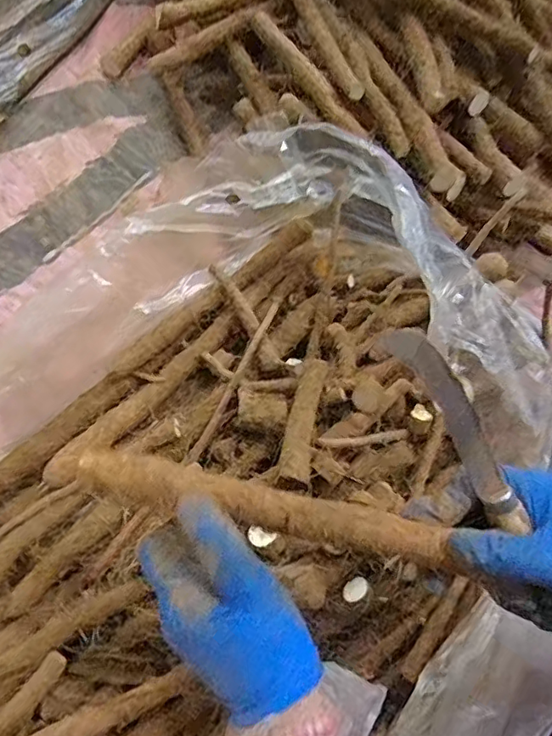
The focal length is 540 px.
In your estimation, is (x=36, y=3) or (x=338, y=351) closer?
(x=338, y=351)

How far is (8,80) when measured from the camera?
25.04 inches

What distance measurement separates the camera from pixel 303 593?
41.3cm

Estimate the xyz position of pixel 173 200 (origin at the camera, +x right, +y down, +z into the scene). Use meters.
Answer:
(-0.094, -0.153, 0.496)

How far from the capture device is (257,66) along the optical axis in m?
0.636

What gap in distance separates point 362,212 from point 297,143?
8.9 cm

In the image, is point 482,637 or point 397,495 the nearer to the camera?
point 482,637

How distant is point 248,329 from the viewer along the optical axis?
496 mm

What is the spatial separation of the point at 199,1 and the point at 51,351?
1.466 ft

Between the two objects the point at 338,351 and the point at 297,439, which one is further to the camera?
the point at 338,351

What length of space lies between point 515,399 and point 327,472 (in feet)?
0.543

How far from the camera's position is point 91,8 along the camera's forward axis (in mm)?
691

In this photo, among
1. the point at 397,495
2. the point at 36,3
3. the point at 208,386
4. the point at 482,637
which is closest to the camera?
the point at 482,637

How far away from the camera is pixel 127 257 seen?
602 mm

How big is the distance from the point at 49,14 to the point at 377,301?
53.8cm

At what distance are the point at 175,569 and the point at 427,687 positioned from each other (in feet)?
0.768

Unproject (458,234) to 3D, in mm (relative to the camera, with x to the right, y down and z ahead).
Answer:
(169, -124, 501)

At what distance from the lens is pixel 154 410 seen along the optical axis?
1.651 feet

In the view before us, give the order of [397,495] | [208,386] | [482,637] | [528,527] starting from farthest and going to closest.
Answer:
[208,386]
[397,495]
[482,637]
[528,527]

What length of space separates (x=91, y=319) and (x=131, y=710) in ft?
1.049

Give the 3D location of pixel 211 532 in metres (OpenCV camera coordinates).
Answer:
(-0.032, 0.081, 0.268)

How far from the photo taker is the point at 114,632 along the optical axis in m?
0.441

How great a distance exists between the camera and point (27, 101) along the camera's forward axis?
665 mm
